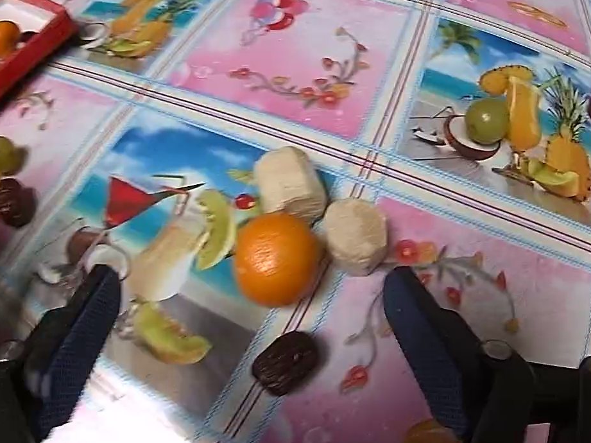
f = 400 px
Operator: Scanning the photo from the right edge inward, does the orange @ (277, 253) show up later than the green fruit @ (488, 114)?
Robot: yes
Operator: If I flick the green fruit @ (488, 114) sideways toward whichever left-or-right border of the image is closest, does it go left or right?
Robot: right
